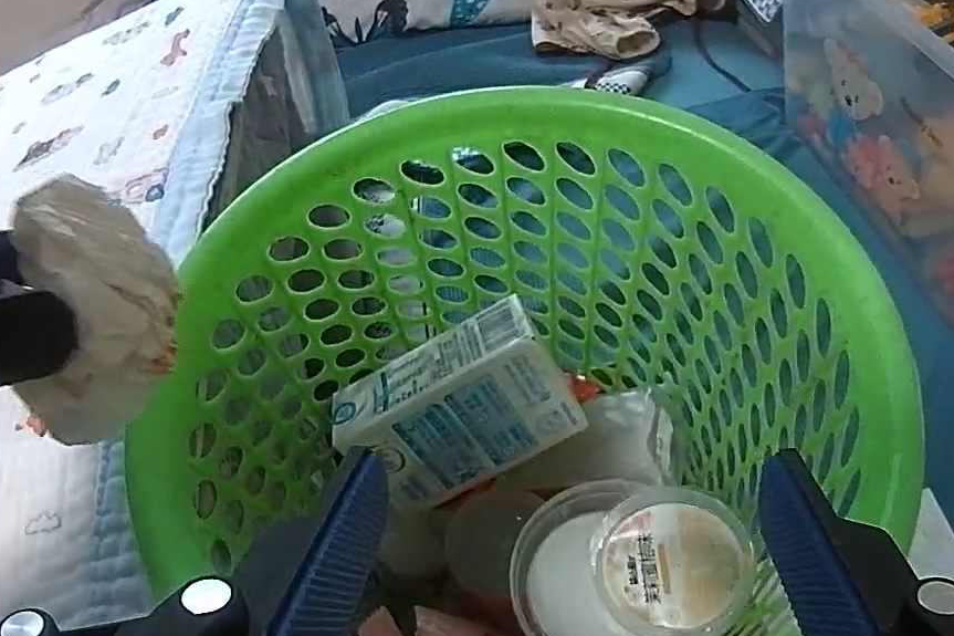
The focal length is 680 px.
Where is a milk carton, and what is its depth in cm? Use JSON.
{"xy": [458, 413], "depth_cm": 30.3}
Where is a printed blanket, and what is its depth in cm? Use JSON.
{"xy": [16, 147], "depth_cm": 36.1}
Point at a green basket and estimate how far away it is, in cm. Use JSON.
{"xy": [789, 280], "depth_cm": 26.6}
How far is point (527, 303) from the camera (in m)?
0.375
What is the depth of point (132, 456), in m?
0.185
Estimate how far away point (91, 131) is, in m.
0.354
